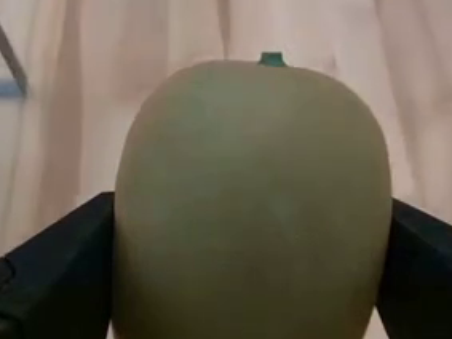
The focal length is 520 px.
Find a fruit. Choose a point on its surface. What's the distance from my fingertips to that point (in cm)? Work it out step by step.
Where the fingertips would meet: pixel (244, 220), depth: about 11.0 cm
Fruit: pixel (253, 202), depth: about 7.8 cm
Forward = object depth - fingertip depth = 7.8 - 11.0 = -3.2 cm
Right of the fingertips: about -0.2 cm
Down from the fingertips: about -0.8 cm
Straight-line distance = sqrt(forward^2 + right^2 + down^2) = sqrt((-3.2)^2 + (-0.2)^2 + (-0.8)^2) = 3.3 cm
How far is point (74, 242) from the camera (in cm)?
8.0
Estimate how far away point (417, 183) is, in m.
0.373
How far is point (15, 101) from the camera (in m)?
0.409
